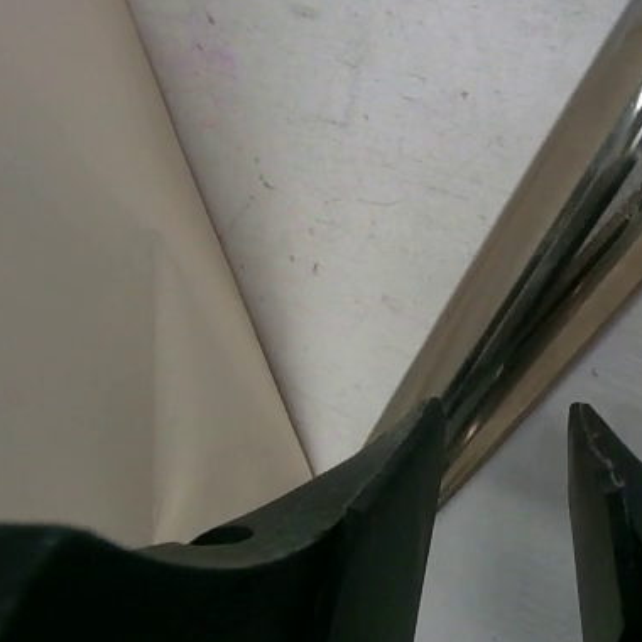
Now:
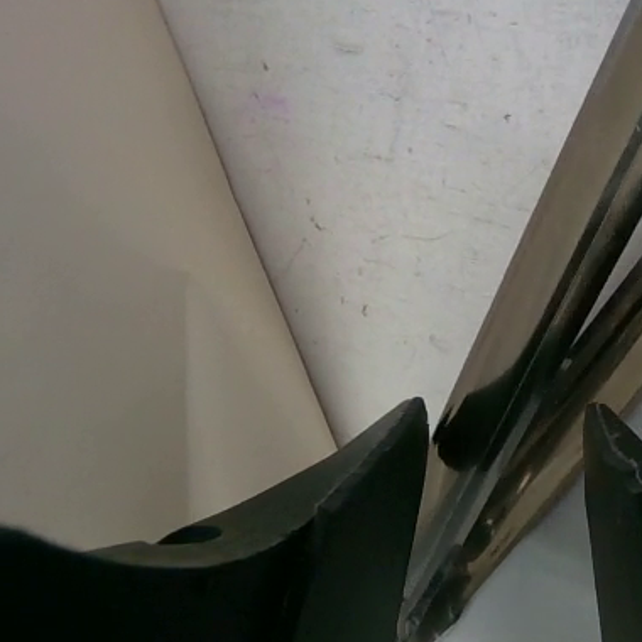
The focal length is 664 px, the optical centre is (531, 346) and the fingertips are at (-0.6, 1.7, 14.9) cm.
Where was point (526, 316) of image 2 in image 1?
[495, 289]
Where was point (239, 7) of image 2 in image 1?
out of view
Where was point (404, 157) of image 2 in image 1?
[360, 124]
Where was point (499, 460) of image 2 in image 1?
[455, 419]
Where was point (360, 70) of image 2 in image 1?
[316, 34]
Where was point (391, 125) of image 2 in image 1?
[346, 92]
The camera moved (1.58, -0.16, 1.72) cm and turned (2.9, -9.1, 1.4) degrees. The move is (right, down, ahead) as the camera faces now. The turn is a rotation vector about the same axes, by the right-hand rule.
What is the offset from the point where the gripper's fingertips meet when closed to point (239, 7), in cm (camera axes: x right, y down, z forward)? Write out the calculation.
Match in image 1: out of view, so can't triangulate
Depth ≈ 22.1 cm
Right of the camera ≈ -9.9 cm
Down from the camera ≈ -11.4 cm
Offset = (right, down, depth) − fingertips = (-9.9, -11.4, 22.1) − (-0.6, 1.7, 14.9) = (-9.3, -13.1, 7.2) cm
Would the fingertips close on that exact spot? no
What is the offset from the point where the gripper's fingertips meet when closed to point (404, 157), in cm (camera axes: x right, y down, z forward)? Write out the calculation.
Match in image 1: (360, 124)
Lens distortion: small
Corrected for the turn = (360, 124) rotated by (-2.9, 9.1, -1.4) degrees = (466, 169)
Shift in x = 466 − 404 = 62 px
Pixels from centre = 466 − 531 = -65 px
Depth = (focal length × move right − pixels from centre × move ahead) / shift = (664 × 1.58 − (-65) × 1.72) / 62 = (1049.12 − (-111.8)) / 62 = 1160.92 / 62 = 18.7 cm
Right of the camera = (x − centre x) × depth / focal length = (404 − 531) × 18.7 / 664 = -3.6 cm
Down from the camera = (y − centre y) × depth / focal length = (157 − 346) × 18.7 / 664 = -5.3 cm
Offset = (right, down, depth) − fingertips = (-3.6, -5.3, 18.7) − (-0.6, 1.7, 14.9) = (-3.0, -7.0, 3.8) cm
Would the fingertips close on that exact spot? no
